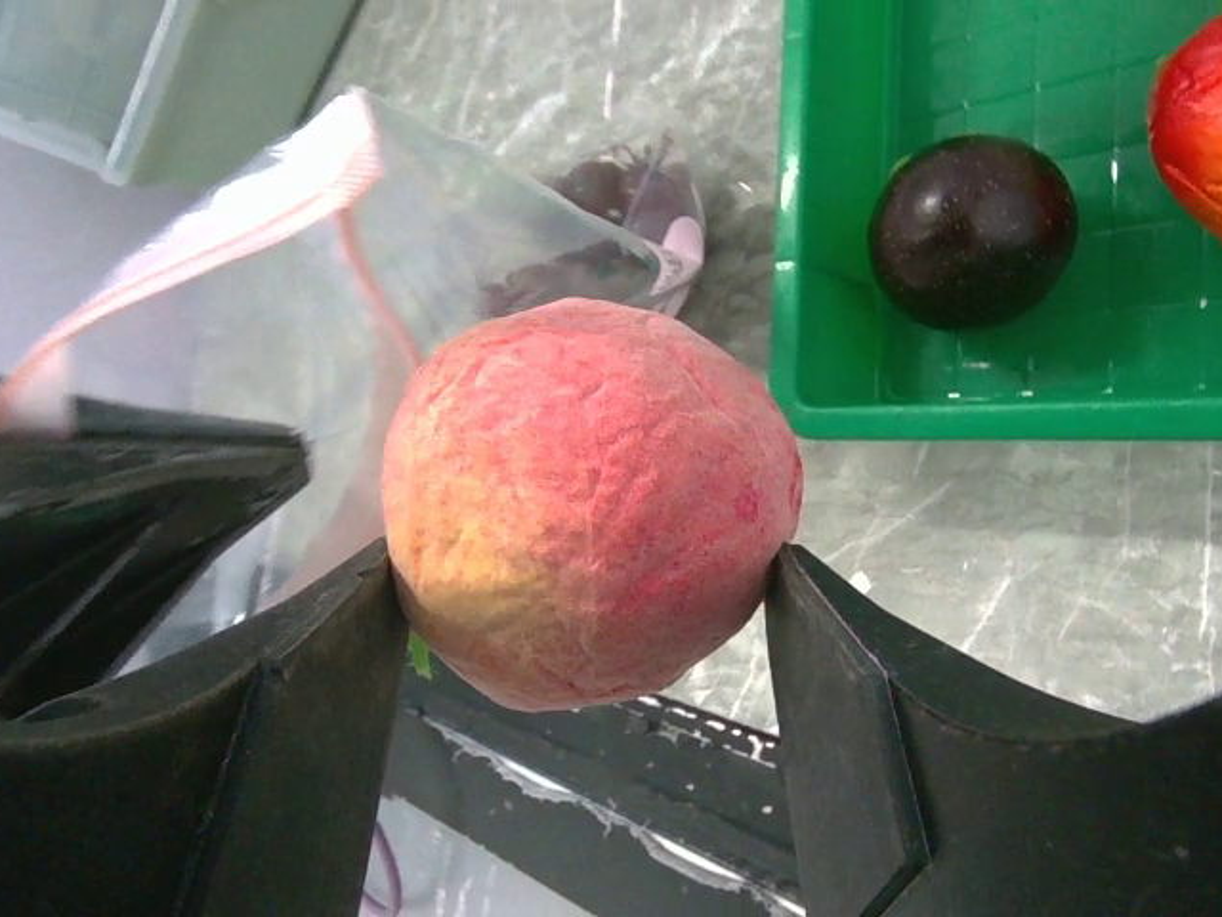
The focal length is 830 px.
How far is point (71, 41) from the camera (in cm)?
54.6
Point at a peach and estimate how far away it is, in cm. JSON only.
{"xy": [592, 469], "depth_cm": 11.9}
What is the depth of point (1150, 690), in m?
0.27
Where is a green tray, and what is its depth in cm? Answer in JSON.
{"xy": [1171, 348], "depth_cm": 27.0}
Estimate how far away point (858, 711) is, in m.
0.09
